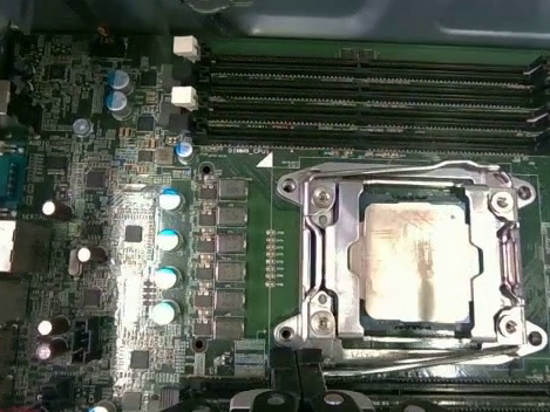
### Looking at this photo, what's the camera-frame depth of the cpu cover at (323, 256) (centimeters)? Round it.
Roughly 17 centimeters

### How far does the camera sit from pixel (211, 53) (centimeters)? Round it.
Roughly 18 centimeters

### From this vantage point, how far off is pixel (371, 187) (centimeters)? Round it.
Roughly 18 centimeters

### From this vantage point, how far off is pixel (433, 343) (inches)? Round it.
Roughly 7 inches

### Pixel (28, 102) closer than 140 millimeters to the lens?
No

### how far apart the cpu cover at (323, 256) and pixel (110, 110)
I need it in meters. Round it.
Roughly 0.10 meters

